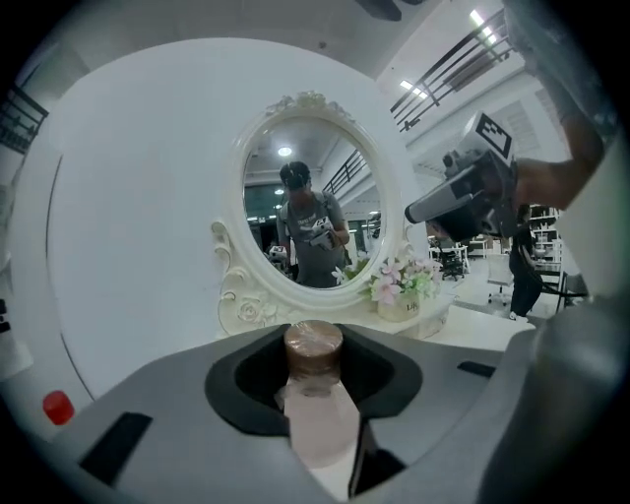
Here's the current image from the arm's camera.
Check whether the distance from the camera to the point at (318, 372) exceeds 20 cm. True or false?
False
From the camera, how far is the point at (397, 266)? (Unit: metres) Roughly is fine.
Approximately 0.37 m
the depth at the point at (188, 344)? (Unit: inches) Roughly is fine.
Approximately 12 in
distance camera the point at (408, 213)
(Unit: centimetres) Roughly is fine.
Approximately 17 cm
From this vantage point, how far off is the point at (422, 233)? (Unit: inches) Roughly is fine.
Approximately 20 in
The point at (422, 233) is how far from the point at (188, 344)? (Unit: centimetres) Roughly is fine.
Approximately 88 cm
